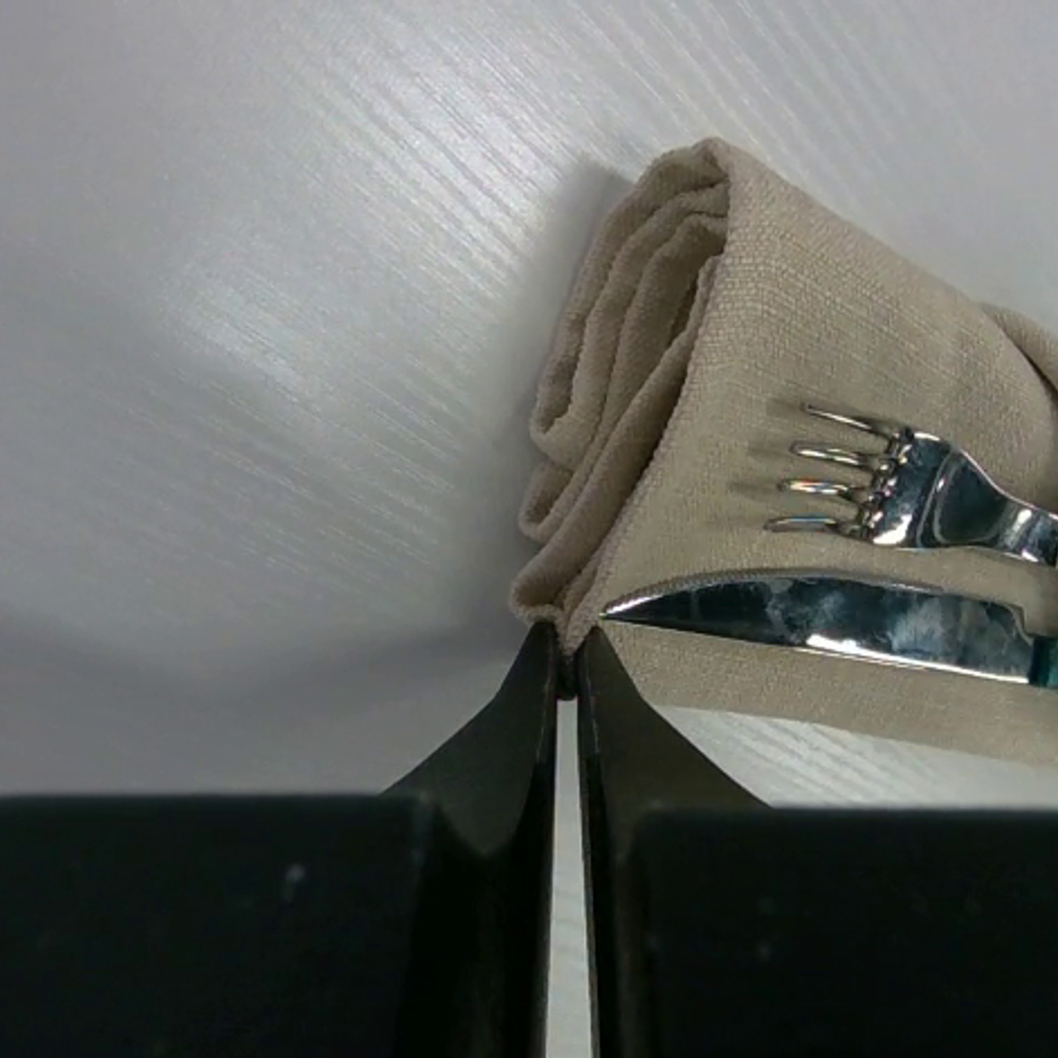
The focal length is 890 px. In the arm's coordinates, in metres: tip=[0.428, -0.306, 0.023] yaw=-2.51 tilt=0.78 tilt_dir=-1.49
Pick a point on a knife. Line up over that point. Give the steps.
Knife: at (863, 618)
Spot straight below the gripper: (552, 643)
Error right in the picture ≈ 0.057 m
Error up in the picture ≈ 0.000 m
Picture right, in the arm's axes = (cos(yaw), sin(yaw)) = (cos(-2.51), sin(-2.51)) = (-0.807, -0.590)
Picture up, in the arm's axes = (-sin(yaw), cos(yaw)) = (0.590, -0.807)
Move = error right * picture right + error up * picture up = 0.057 * (-0.807, -0.590) + 0.000 * (0.590, -0.807) = (-0.046, -0.034) m
New position = tip + move = (0.428, -0.306) + (-0.046, -0.034) = (0.382, -0.340) m
Distance to move = sqrt((-0.046)^2 + (-0.034)^2) = 0.057 m
Lined up to begin with (within 0.02 m)? 0.057 >= 0.02, so no
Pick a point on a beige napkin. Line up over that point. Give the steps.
Beige napkin: at (728, 304)
Spot straight below the gripper: (552, 643)
Error right in the picture ≈ 0.011 m
Error up in the picture ≈ 0.056 m
Picture right, in the arm's axes = (cos(yaw), sin(yaw)) = (cos(-2.51), sin(-2.51)) = (-0.807, -0.590)
Picture up, in the arm's axes = (-sin(yaw), cos(yaw)) = (0.590, -0.807)
Move = error right * picture right + error up * picture up = 0.011 * (-0.807, -0.590) + 0.056 * (0.590, -0.807) = (0.024, -0.052) m
New position = tip + move = (0.428, -0.306) + (0.024, -0.052) = (0.452, -0.358) m
Distance to move = sqrt(0.024^2 + (-0.052)^2) = 0.057 m
Lined up to begin with (within 0.02 m)? 0.057 >= 0.02, so no
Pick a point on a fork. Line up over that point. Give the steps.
Fork: at (924, 495)
Spot straight below the gripper: (552, 643)
Error right in the picture ≈ 0.068 m
Error up in the picture ≈ 0.023 m
Picture right, in the arm's axes = (cos(yaw), sin(yaw)) = (cos(-2.51), sin(-2.51)) = (-0.807, -0.590)
Picture up, in the arm's axes = (-sin(yaw), cos(yaw)) = (0.590, -0.807)
Move = error right * picture right + error up * picture up = 0.068 * (-0.807, -0.590) + 0.023 * (0.590, -0.807) = (-0.041, -0.059) m
New position = tip + move = (0.428, -0.306) + (-0.041, -0.059) = (0.387, -0.365) m
Distance to move = sqrt((-0.041)^2 + (-0.059)^2) = 0.072 m
Lined up to begin with (within 0.02 m)? 0.072 >= 0.02, so no
